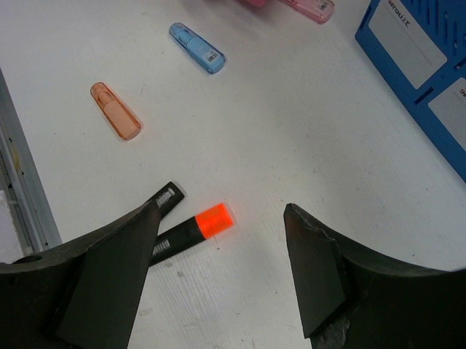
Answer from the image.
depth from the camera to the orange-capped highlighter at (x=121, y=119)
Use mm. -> around 326mm
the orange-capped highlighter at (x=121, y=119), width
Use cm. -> around 2.6cm
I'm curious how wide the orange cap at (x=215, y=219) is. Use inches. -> around 1.3in
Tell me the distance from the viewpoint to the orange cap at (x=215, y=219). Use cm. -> around 29.0cm
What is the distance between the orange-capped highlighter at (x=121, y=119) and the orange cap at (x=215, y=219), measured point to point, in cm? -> around 16.0cm
